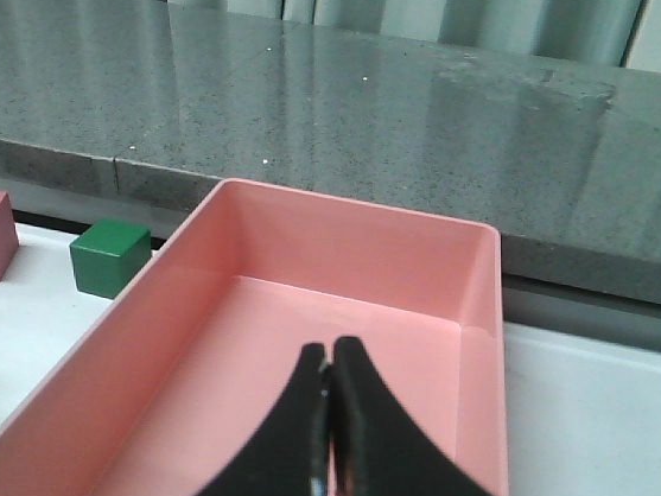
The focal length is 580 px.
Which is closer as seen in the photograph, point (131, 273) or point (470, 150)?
point (131, 273)

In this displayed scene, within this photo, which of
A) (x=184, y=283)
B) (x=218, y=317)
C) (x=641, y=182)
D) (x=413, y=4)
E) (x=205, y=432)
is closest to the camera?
(x=205, y=432)

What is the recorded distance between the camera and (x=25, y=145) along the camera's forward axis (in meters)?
0.54

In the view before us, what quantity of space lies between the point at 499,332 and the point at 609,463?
0.14 m

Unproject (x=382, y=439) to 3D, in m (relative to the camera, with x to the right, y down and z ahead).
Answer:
(0.007, 0.025, 0.079)

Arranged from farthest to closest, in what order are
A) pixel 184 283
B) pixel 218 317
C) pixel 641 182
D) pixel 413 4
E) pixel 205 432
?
pixel 413 4 → pixel 641 182 → pixel 218 317 → pixel 184 283 → pixel 205 432

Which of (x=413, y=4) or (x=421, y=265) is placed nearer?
(x=421, y=265)

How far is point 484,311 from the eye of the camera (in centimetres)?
43.7

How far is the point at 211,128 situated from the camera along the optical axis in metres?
0.61

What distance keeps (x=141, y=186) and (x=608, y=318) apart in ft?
1.43

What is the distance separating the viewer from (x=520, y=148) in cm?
65.1

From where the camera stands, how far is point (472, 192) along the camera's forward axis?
0.55 meters

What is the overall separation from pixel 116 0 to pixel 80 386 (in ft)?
3.11

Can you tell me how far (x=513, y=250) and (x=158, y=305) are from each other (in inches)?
11.40

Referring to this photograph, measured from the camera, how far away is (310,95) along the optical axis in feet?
2.42

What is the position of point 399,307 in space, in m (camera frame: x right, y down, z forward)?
(0.063, 0.054, 0.535)

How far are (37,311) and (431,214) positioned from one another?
34.1 centimetres

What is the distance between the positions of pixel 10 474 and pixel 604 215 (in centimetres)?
49.0

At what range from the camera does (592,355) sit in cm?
51.6

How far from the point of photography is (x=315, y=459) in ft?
0.24

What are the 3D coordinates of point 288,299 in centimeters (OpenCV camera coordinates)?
(-3.8, 4.7, 53.1)

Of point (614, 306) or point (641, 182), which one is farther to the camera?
point (641, 182)

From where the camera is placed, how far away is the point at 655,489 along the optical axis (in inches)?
16.05
